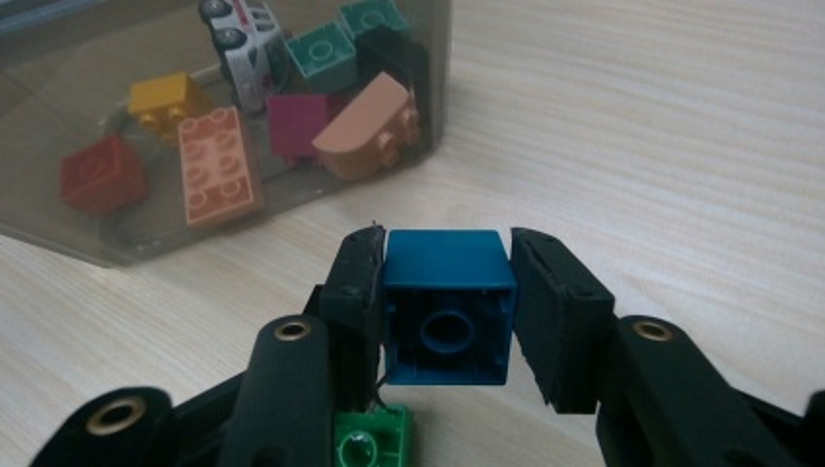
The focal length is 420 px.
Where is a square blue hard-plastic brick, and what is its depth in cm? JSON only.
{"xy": [448, 300], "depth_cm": 9.2}
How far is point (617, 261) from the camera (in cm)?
18.3
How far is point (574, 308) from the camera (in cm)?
7.0
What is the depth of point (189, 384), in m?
0.184
